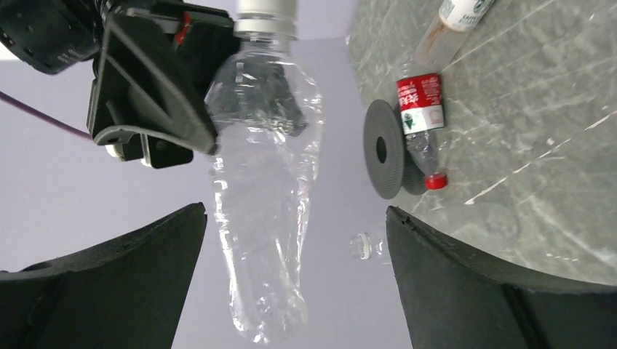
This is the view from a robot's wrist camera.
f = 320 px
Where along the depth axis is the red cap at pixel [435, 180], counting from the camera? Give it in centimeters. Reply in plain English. Seen from the camera, the red cap at pixel [435, 180] lies at a depth of 52.6 cm.
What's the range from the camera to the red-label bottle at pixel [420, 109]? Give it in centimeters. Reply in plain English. Seen from the camera, the red-label bottle at pixel [420, 109] lies at a depth of 49.7 cm.
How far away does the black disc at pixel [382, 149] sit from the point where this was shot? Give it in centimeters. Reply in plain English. The range from the camera to the black disc at pixel [382, 149] is 65.4 cm.
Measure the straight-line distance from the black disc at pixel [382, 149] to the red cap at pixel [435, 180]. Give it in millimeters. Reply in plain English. The black disc at pixel [382, 149] and the red cap at pixel [435, 180] are 155 mm apart.
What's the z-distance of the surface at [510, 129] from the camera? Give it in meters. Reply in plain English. From where the picture was taken, the surface at [510, 129] is about 0.383 m away.
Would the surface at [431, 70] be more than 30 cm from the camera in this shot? Yes
